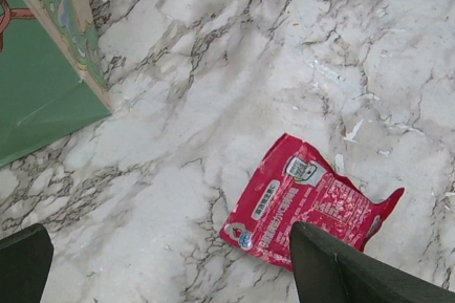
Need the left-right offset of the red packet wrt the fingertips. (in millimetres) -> right 79 millimetres
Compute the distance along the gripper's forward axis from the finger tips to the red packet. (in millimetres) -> 94 millimetres
